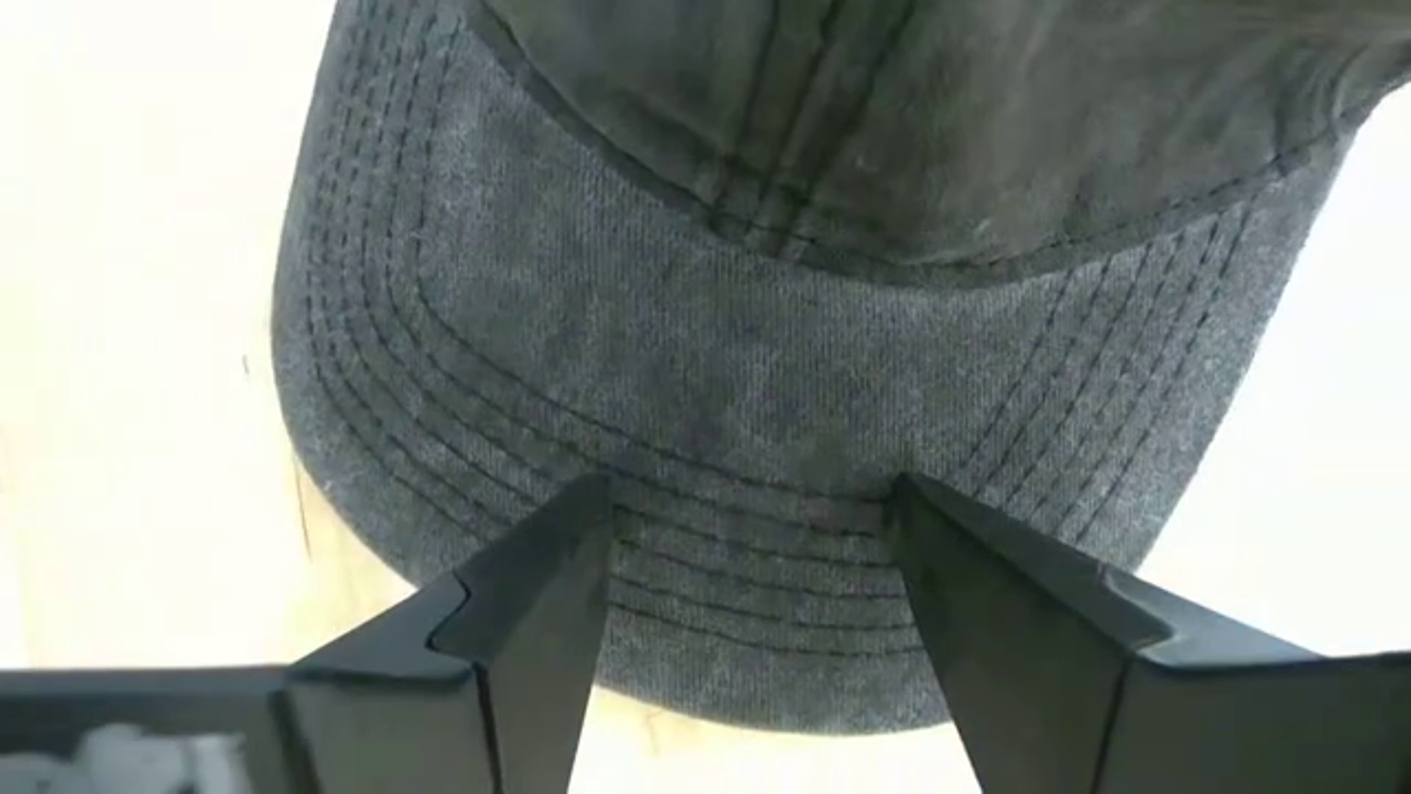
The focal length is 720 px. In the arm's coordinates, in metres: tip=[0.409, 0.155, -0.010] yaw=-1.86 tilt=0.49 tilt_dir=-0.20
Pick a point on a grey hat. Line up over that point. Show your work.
Grey hat: at (752, 254)
Where the gripper would land: (770, 517)
Error right in the image ≈ -0.002 m
Error up in the image ≈ 0.036 m
Image right, in the arm's axes = (cos(yaw), sin(yaw)) = (cos(-1.86), sin(-1.86)) = (-0.285, -0.958)
Image up, in the arm's axes = (-sin(yaw), cos(yaw)) = (0.958, -0.285)
Move = error right · image right + error up · image up = -0.002 · (-0.285, -0.958) + 0.036 · (0.958, -0.285) = (0.035, -0.008) m
New position = tip + move = (0.409, 0.155) + (0.035, -0.008) = (0.444, 0.147) m
Distance to move = √(0.035² + (-0.008)²) = 0.036 m
Lined up to begin with (within 0.02 m)? 0.036 ≥ 0.02, so no
